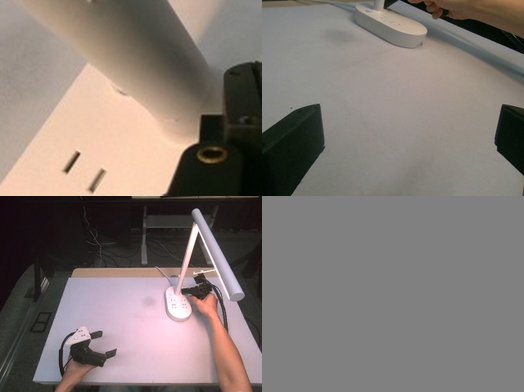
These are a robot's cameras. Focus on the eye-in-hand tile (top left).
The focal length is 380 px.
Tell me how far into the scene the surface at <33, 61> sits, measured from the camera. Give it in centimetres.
20.8 centimetres
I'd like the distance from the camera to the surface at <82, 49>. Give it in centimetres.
7.5 centimetres
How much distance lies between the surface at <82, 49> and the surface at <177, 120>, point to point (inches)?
1.1 inches
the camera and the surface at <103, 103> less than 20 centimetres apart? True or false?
true
